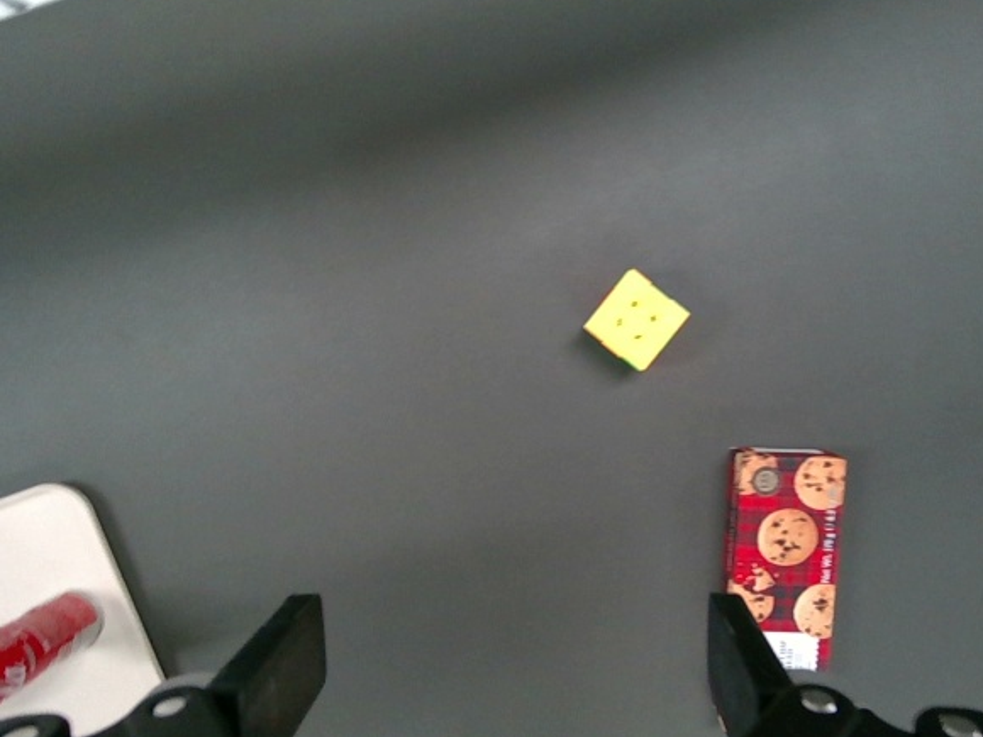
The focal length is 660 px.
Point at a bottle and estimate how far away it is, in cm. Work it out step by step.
Pixel: (44, 641)
Edge pixels: (22, 615), (54, 662)
Apparent span = √((54 − 22)² + (662 − 615)²) = 57 px
Actual span ≈ 4.7 cm
Distance from the camera = focal length × actual span ÷ apparent span = 660 × 4.7 ÷ 57 = 54.4 cm
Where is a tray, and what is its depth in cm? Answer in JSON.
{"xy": [60, 553], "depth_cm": 56.6}
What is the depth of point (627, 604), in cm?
57.1
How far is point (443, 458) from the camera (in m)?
0.558
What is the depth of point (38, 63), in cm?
52.6
